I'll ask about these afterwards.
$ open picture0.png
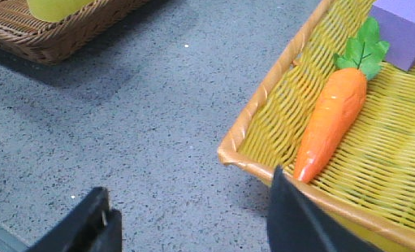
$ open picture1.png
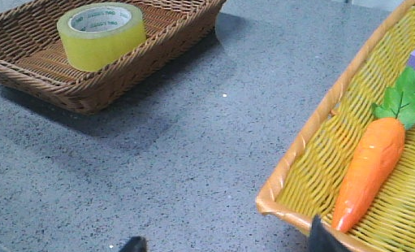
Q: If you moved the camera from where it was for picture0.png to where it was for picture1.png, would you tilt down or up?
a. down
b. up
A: b.
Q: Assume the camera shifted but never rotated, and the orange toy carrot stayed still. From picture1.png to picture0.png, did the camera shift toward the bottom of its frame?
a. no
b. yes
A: b.
